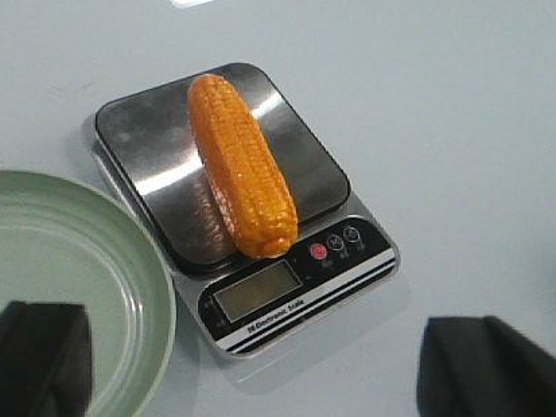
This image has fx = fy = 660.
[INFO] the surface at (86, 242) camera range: 415 mm
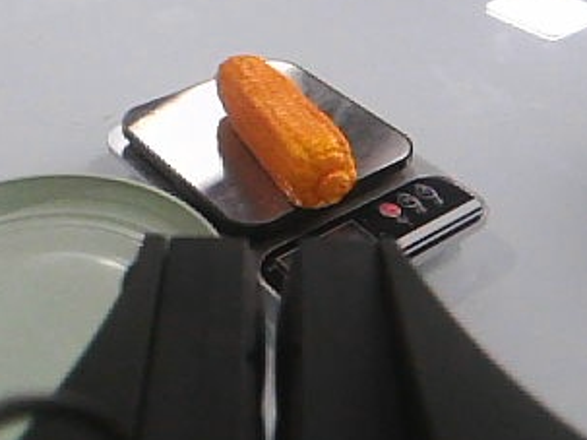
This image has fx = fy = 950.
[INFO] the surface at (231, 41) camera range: 745 mm
